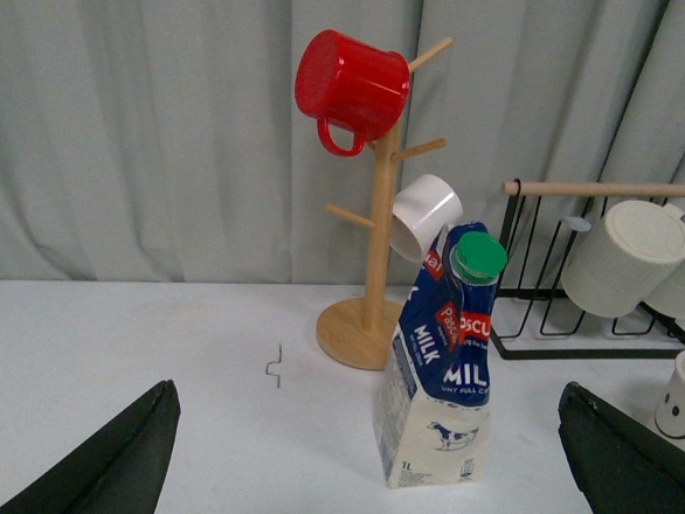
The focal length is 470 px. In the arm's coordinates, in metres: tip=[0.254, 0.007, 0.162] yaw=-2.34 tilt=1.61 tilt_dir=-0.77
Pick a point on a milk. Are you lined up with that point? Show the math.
Milk: pixel (441, 363)
Spot straight below the gripper: below the image
Error right in the image ≈ 0.078 m
Error up in the image ≈ 0.172 m
Image right, in the arm's axes = (cos(yaw), sin(yaw)) = (cos(-2.34), sin(-2.34)) = (-0.696, -0.718)
Image up, in the arm's axes = (-sin(yaw), cos(yaw)) = (0.718, -0.696)
Move = error right × image right + error up × image up = 0.078 × (-0.696, -0.718) + 0.172 × (0.718, -0.696) = (0.069, -0.176) m
Target = tip + move = (0.254, 0.007) + (0.069, -0.176) = (0.323, -0.169) m
Distance to move = √(0.069² + (-0.176)²) = 0.189 m
Lined up (within 0.02 m)? 0.189 ≥ 0.02, so no
